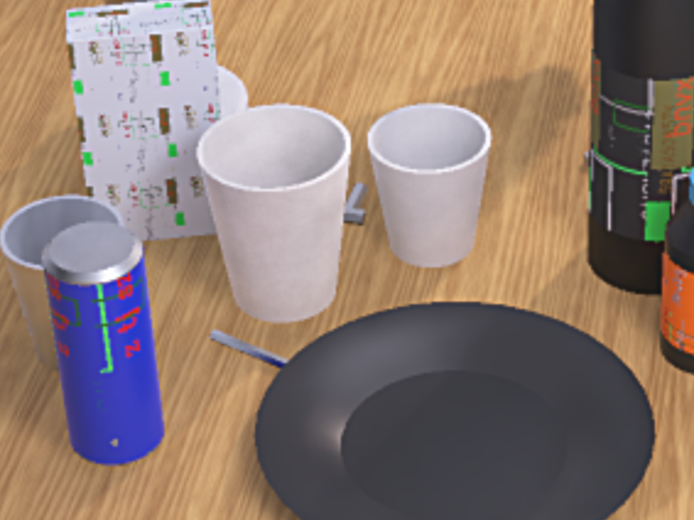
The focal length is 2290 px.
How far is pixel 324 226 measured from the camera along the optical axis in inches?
51.60

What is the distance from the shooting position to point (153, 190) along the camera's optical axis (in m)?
1.397

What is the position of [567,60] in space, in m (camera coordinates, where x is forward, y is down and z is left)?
(1.565, -0.136, -0.151)

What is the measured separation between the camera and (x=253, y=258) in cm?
131.6

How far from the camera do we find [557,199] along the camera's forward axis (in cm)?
143.6

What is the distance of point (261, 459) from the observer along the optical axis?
122.7 cm

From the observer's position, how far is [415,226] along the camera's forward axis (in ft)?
4.474

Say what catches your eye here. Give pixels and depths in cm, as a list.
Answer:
- cup (285, 224): 129.4 cm
- plate (454, 432): 125.9 cm

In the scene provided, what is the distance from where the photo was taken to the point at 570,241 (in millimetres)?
1401

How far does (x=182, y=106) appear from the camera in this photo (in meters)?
1.363

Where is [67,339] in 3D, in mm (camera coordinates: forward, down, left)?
(1202, 42, 147)
